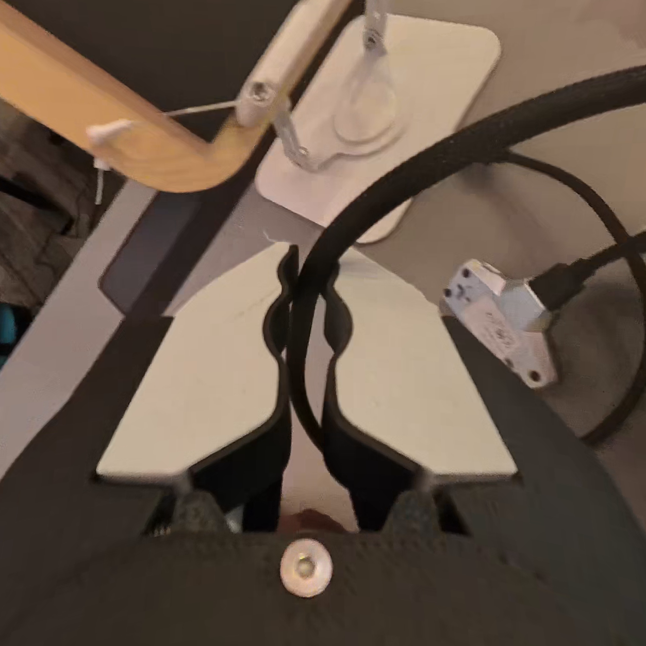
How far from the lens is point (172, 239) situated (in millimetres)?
462

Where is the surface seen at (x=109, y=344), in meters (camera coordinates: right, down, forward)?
(-0.243, 0.020, 0.466)

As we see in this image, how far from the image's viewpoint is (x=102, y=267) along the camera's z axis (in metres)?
0.501

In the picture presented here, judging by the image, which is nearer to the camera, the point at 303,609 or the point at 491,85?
the point at 303,609

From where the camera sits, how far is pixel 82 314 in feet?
1.633

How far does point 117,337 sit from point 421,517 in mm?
466

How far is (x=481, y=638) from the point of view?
4.8 cm

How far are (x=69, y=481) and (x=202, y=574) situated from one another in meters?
0.027

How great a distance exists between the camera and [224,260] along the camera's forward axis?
42.6 centimetres

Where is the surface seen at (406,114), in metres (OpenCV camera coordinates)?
(0.076, -0.195, 0.366)

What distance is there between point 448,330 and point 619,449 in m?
0.253

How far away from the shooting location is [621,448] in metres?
0.275

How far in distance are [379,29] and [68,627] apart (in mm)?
445

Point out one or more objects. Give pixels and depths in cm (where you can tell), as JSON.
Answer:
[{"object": "black braided HDMI cable", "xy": [484, 127]}, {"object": "silver switch", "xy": [505, 320], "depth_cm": 27.6}]

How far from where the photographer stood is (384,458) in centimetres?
6.8

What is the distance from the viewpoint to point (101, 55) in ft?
0.655
